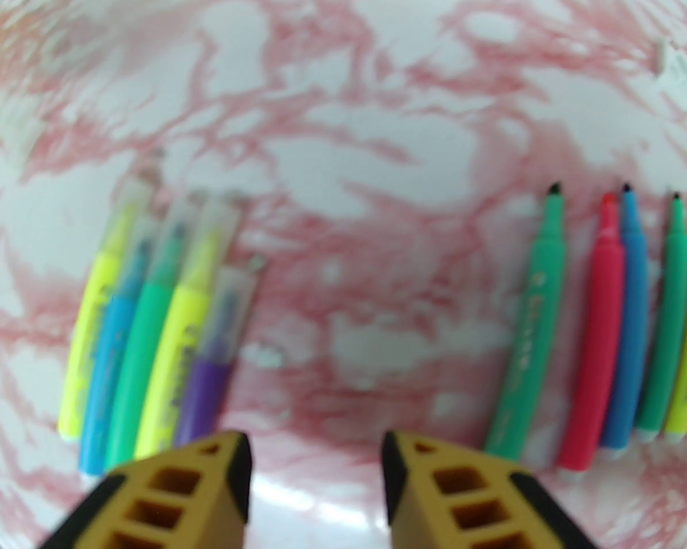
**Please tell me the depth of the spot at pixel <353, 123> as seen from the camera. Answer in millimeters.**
Its depth is about 153 mm.

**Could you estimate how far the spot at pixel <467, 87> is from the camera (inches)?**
That's 5.9 in.

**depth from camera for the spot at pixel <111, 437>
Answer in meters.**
0.129 m, roughly.

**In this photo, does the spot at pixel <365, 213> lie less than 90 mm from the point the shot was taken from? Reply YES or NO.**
NO

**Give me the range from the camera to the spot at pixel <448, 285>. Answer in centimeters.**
It's 14.1 cm away.

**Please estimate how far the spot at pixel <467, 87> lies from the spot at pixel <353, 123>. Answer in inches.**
About 2.2 in.

